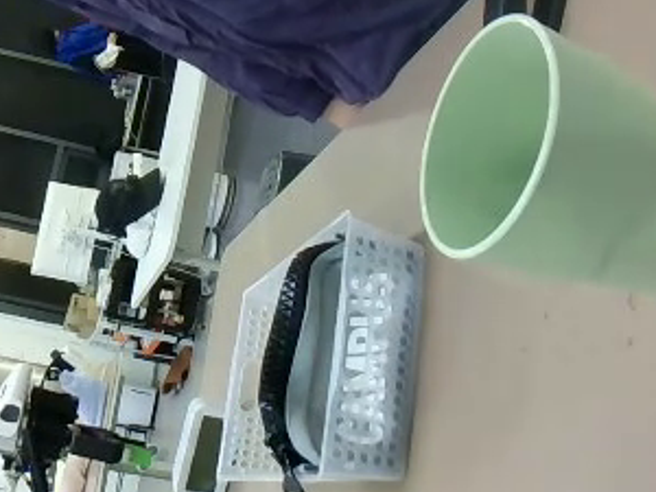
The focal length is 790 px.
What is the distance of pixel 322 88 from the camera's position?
862 millimetres

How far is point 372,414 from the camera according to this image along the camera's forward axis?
58.9 cm

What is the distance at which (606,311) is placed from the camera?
0.424 meters

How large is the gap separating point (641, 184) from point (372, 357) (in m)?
0.372

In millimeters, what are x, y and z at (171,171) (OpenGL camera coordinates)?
(-431, 210, -2170)

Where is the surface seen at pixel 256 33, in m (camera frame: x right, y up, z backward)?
(-0.065, 0.208, -0.756)

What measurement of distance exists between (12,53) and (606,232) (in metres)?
6.209

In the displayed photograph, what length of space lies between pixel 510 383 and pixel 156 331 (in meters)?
4.826

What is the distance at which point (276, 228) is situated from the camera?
1.097m

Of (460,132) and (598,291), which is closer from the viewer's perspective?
(460,132)

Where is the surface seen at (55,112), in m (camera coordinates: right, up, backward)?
(-2.138, 1.092, -5.992)

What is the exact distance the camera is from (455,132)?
0.318 metres

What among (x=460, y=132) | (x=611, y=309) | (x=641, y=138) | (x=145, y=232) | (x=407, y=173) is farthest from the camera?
(x=145, y=232)

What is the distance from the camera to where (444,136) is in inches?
12.52

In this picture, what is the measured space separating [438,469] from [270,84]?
472 mm

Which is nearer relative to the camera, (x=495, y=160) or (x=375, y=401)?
(x=495, y=160)

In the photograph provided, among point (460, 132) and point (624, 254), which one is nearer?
point (624, 254)

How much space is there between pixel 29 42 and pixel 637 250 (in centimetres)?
613.2

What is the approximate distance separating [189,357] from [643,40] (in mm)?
4934

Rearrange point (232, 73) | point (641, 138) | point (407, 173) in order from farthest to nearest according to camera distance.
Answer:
point (232, 73)
point (407, 173)
point (641, 138)

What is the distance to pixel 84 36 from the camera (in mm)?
5554

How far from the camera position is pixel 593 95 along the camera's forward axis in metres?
0.246

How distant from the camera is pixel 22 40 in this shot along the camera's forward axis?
5.666m
